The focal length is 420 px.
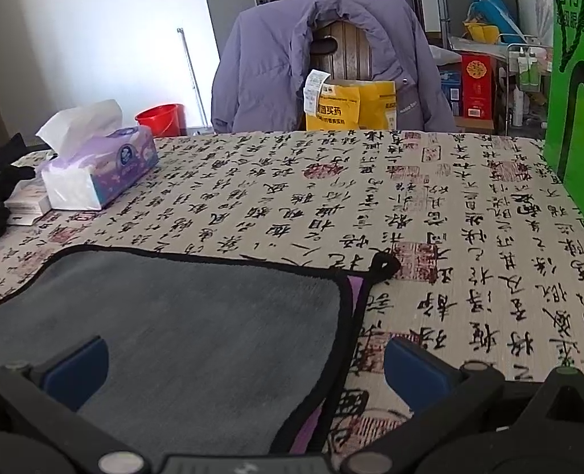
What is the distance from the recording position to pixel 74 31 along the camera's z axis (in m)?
2.865

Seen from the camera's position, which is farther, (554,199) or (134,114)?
(134,114)

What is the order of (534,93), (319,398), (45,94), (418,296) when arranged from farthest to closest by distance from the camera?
(45,94) → (534,93) → (418,296) → (319,398)

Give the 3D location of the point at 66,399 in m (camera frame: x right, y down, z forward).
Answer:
(-0.056, 0.041, 0.090)

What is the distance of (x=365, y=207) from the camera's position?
0.406 m

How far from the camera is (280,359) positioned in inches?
9.58

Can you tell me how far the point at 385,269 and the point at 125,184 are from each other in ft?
1.218

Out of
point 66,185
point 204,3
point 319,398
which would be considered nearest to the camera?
point 319,398

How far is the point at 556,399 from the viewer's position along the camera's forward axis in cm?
6.9

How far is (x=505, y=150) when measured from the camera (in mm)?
478

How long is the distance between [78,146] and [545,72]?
1.841m

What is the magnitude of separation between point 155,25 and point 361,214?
2.916 metres

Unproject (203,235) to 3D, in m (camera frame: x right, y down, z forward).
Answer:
(-0.086, -0.002, 0.405)

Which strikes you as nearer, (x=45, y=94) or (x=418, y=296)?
(x=418, y=296)

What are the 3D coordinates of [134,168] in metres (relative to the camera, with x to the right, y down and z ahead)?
(-0.210, -0.094, 0.538)

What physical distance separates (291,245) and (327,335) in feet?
0.428

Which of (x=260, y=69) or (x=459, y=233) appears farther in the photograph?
(x=260, y=69)

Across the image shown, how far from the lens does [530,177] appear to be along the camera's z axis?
410mm

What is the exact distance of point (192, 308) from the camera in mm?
299

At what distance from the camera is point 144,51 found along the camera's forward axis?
281.8cm

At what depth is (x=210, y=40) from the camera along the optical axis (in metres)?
2.652

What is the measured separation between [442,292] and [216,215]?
0.245 meters
